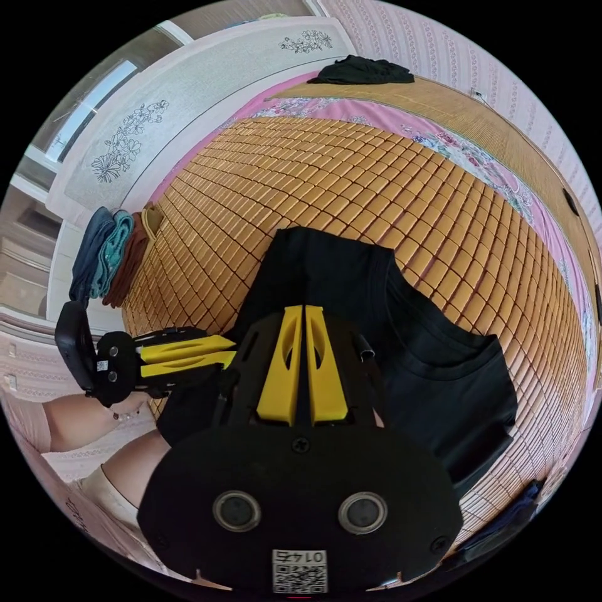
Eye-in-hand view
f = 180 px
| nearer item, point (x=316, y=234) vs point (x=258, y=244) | point (x=316, y=234) |
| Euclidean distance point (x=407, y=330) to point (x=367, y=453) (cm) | 15 |
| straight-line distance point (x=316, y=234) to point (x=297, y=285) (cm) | 7 |
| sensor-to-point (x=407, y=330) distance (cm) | 16 |
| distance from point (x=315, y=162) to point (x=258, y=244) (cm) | 18 |
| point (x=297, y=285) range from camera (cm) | 20 |
